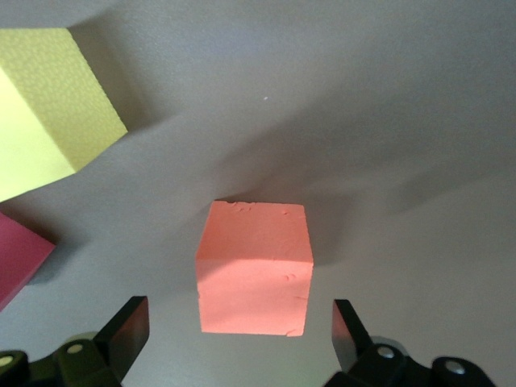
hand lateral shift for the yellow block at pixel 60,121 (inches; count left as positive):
+3
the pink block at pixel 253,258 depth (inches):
6
